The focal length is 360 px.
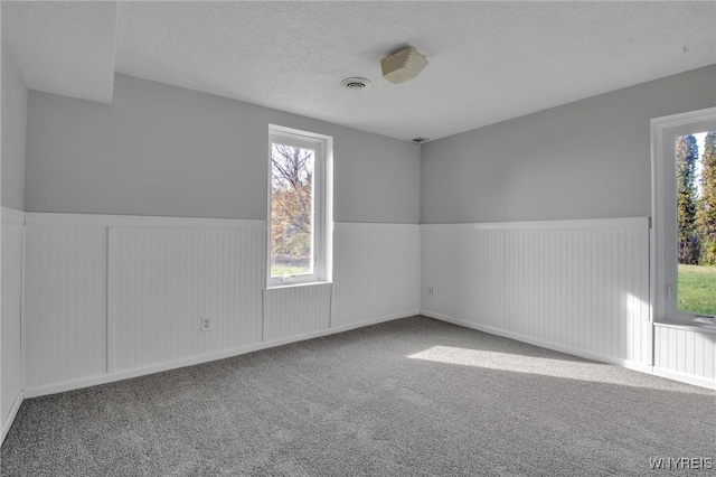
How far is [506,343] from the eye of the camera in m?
3.66

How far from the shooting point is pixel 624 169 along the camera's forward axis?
304 cm

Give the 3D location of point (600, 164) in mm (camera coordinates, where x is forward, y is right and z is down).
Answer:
(3203, 2149, -660)

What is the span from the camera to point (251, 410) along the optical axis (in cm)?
226

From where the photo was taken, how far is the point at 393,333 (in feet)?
13.1

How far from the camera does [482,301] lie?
13.6 feet

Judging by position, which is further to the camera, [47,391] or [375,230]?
[375,230]

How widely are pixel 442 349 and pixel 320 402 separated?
4.94ft

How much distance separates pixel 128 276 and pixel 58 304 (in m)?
0.44

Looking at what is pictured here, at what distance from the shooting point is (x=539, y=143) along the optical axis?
3.63 meters

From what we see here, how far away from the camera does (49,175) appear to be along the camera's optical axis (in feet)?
8.23

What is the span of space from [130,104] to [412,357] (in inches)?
122

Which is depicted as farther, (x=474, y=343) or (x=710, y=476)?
(x=474, y=343)

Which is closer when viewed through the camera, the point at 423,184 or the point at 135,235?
the point at 135,235

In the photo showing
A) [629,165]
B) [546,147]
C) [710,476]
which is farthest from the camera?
[546,147]

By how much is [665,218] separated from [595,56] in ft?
4.61

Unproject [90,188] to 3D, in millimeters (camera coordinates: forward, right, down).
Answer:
(2646, -1964, -365)

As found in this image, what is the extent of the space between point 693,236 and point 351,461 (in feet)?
10.0

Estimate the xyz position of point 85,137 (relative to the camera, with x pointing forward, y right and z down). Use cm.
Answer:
(264, -199, -74)

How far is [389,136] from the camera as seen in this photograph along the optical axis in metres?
4.54

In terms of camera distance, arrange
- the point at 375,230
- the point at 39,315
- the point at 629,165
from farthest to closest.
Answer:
the point at 375,230 → the point at 629,165 → the point at 39,315

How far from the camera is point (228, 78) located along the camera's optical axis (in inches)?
112

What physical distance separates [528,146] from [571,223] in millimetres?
918
